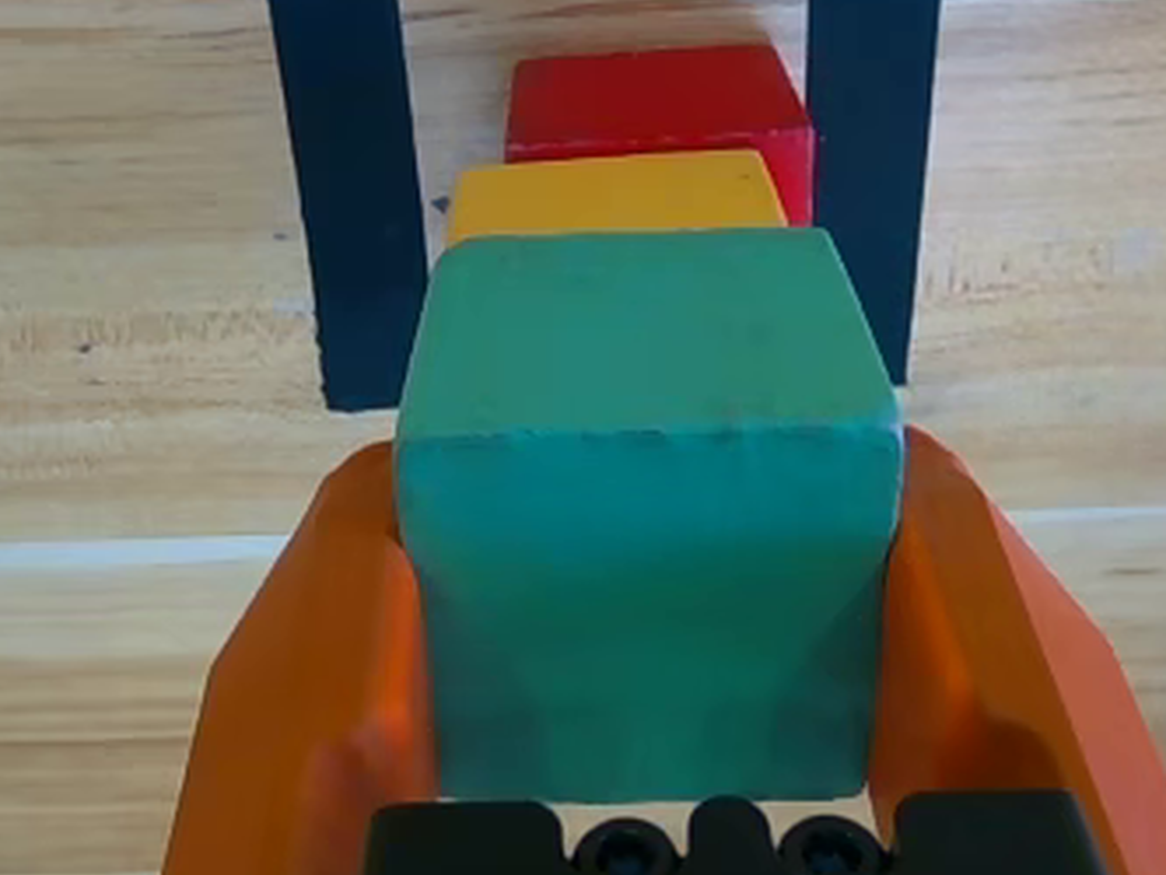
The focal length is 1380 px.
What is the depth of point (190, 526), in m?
0.260
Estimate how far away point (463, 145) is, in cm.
22.1
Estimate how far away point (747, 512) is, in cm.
11.3
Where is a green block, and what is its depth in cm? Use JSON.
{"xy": [649, 432], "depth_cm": 11.0}
